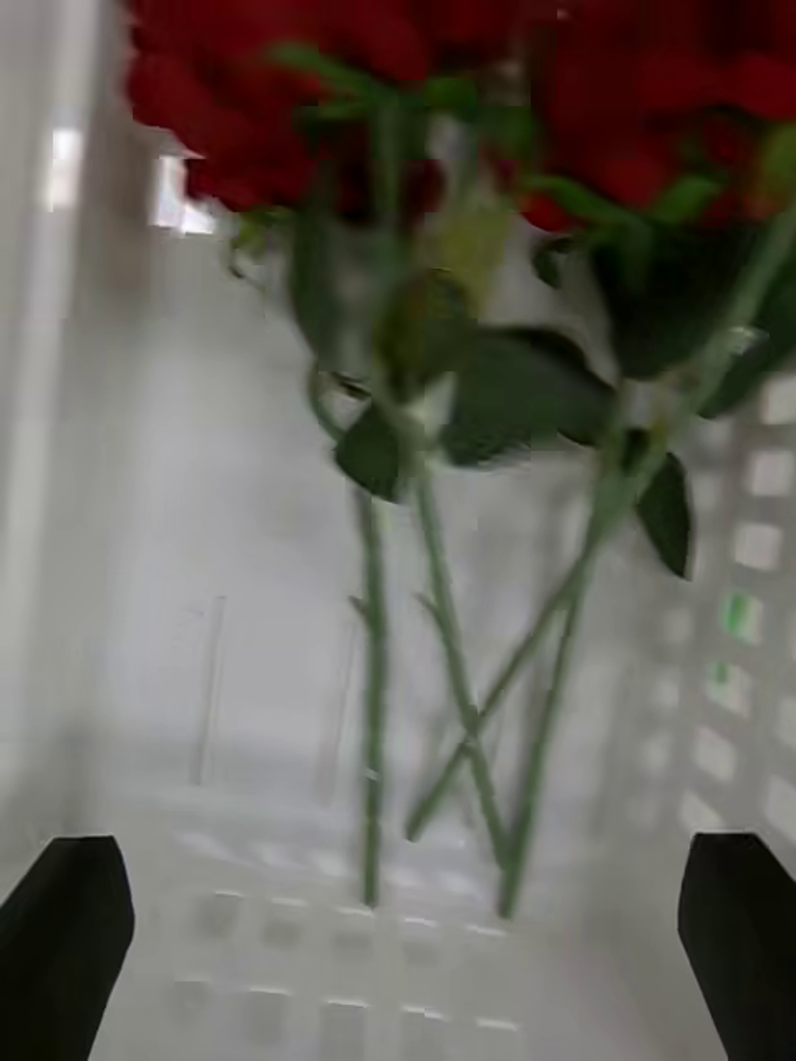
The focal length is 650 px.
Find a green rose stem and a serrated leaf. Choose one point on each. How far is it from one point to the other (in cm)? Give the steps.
Green rose stem: at (642, 476), depth ≈ 22.1 cm
Serrated leaf: at (372, 455), depth ≈ 19.0 cm
Gap across the image ≈ 9.1 cm
Depth gap = 22.1 - 19.0 = 3.1 cm
Straight-line distance = √(gap across the image² + depth gap²) = √(9.1² + 3.1²) = 9.6 cm
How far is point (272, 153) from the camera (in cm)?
17.1
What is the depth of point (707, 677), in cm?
23.7
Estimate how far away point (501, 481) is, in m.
0.241
